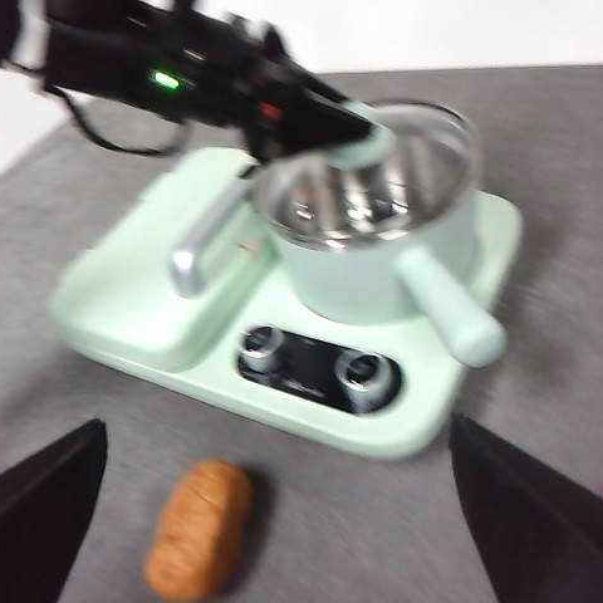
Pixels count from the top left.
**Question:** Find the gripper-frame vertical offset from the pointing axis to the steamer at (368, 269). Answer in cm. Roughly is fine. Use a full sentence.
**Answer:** The up/down move of the end effector in its own frame that lines it up with the steamer at (368, 269) is 5 centimetres down.

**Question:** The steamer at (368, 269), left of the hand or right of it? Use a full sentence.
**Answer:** Compared with the jaws, the steamer at (368, 269) is off to the right.

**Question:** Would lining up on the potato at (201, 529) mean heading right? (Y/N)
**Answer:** N

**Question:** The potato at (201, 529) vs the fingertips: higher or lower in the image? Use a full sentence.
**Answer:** The potato at (201, 529) is lower in the image.

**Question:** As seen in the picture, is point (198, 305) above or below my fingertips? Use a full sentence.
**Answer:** In the picture, point (198, 305) is above the fingertips.

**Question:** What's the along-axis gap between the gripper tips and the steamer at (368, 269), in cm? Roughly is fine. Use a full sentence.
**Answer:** Ignoring sideways offset, the steamer at (368, 269) is ahead of the fingertips along the approach axis by 26 centimetres.

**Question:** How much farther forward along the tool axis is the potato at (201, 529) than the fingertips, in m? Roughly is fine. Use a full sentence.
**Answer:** Moving straight along its axis, the tool tip reaches the level of the potato at (201, 529) after 0.18 metres.

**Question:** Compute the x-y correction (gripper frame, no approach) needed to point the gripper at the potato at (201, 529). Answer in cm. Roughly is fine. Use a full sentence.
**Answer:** In the end effector's frame, pointing the fingers straight at the potato at (201, 529) calls for a shift of 5 centimetres left and 20 centimetres down.

